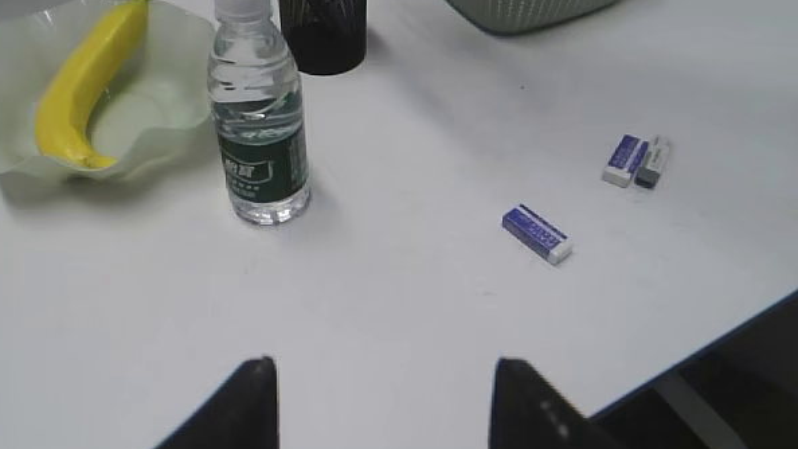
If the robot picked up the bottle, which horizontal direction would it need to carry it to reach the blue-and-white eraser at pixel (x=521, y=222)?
right
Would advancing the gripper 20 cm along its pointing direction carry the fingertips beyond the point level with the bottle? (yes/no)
no
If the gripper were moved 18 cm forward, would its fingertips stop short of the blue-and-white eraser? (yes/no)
yes
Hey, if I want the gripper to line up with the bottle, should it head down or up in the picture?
up
